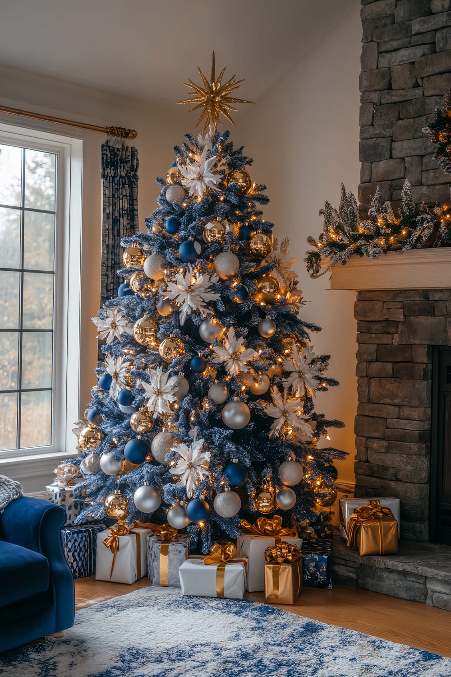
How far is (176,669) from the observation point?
2355 millimetres

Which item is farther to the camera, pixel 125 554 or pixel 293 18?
pixel 293 18

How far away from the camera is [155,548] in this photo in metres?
3.22

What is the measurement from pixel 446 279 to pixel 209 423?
56.2 inches

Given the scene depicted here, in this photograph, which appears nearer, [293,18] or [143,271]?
[143,271]

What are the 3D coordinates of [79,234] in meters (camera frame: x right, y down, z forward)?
(-0.97, -0.69, 4.27)

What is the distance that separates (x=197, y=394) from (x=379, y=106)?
1.99 meters

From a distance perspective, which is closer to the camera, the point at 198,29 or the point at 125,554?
the point at 125,554

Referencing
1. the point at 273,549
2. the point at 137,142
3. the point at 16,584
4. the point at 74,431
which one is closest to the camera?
the point at 16,584

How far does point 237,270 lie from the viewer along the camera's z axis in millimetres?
3201

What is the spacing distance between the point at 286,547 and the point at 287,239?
1.61m

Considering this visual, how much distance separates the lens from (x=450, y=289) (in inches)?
135

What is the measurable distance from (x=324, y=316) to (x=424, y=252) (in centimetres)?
124

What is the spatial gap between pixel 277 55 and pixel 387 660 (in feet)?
12.7

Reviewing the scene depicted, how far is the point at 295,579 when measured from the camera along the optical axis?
303 cm

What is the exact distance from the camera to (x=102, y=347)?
356cm

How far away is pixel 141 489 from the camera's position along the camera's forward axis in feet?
10.3

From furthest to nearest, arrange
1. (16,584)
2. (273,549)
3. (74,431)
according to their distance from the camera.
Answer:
(74,431), (273,549), (16,584)

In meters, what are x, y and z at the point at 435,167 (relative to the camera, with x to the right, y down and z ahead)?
(1.15, -0.93, 3.50)

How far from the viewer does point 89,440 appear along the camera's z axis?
11.5 ft

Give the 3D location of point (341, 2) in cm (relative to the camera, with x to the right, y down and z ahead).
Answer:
(77, -224, 429)

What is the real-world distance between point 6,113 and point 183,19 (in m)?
1.26

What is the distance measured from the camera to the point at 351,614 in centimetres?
291
